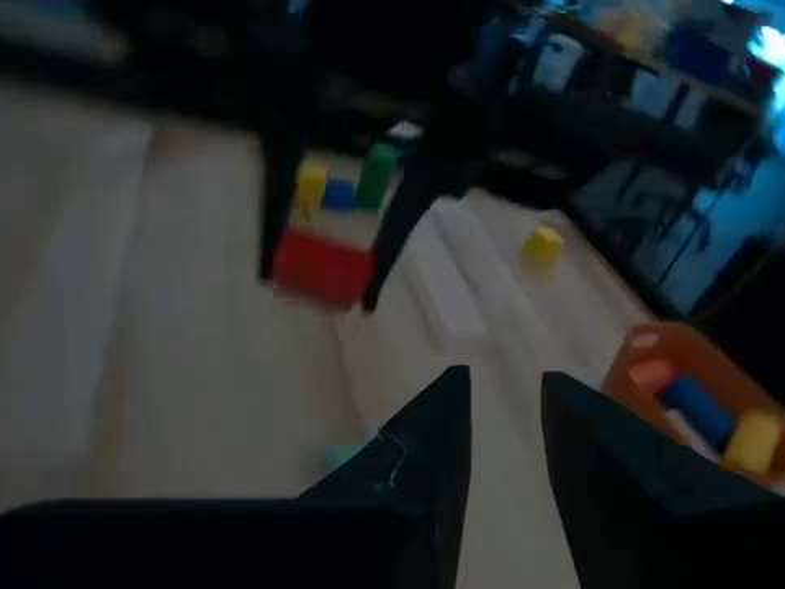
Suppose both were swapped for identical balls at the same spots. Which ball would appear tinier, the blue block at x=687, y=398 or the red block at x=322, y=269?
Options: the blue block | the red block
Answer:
the blue block
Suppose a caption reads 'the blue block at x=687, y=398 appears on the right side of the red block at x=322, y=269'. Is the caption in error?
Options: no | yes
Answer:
no
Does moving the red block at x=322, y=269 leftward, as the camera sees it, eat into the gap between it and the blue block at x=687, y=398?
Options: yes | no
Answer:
no
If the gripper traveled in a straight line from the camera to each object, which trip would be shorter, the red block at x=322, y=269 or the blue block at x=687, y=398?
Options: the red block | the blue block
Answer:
the red block
